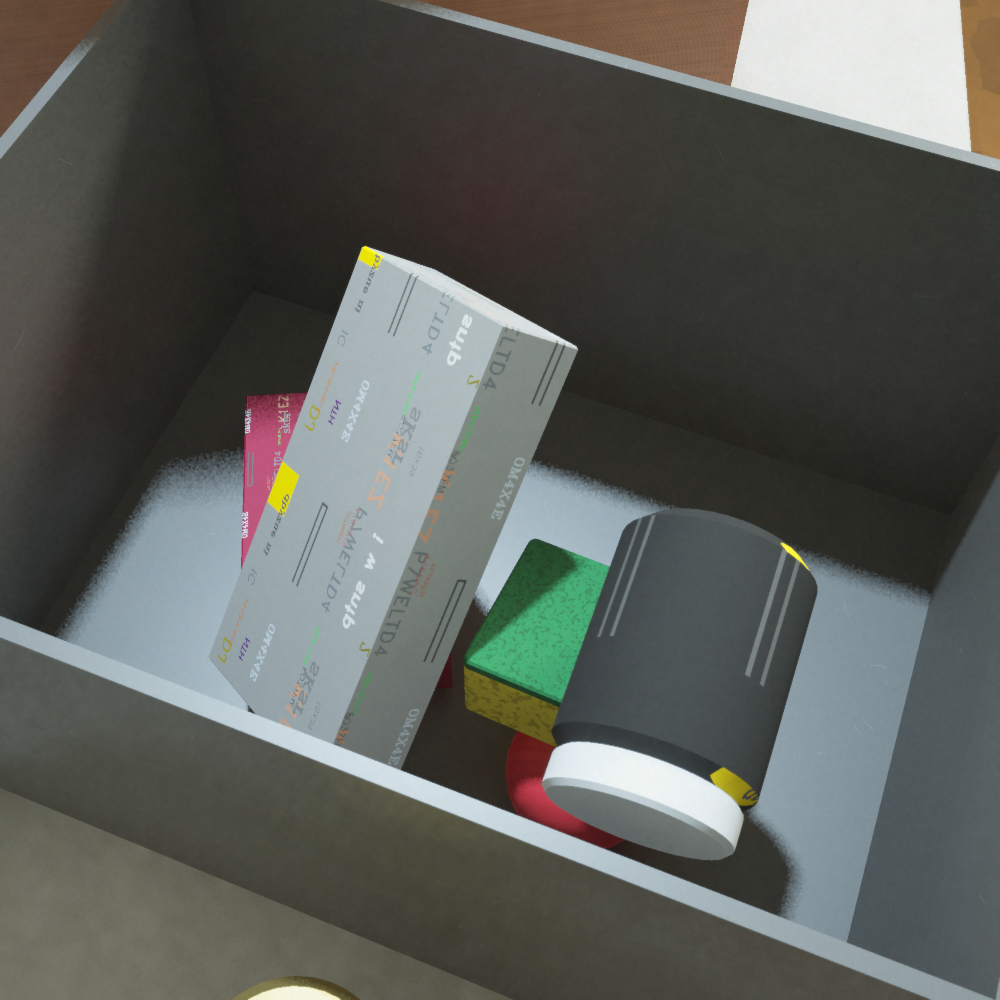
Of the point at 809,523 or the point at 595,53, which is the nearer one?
the point at 595,53

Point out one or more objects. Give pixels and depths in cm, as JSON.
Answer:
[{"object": "box", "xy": [387, 506], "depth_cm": 46.8}]

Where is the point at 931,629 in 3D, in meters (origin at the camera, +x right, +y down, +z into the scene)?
(0.198, 0.059, 0.597)

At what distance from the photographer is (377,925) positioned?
51.3 cm

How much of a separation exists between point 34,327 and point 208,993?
0.280m

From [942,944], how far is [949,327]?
264 millimetres

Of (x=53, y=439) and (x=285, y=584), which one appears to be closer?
(x=285, y=584)

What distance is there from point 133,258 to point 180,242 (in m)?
0.042

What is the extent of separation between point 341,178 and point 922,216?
26.6 cm

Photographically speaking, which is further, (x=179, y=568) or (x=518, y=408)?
(x=179, y=568)

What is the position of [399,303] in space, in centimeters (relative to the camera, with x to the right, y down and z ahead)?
(-3.7, -7.2, 48.0)

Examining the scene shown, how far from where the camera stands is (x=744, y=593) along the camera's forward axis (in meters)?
0.429

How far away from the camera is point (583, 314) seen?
2.072 feet

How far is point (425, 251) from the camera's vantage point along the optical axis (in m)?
0.637

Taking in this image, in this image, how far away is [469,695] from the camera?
0.517 metres

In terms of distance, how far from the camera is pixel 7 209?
485 mm

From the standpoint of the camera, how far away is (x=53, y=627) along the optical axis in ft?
2.014

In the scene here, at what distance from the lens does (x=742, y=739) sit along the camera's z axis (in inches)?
16.38
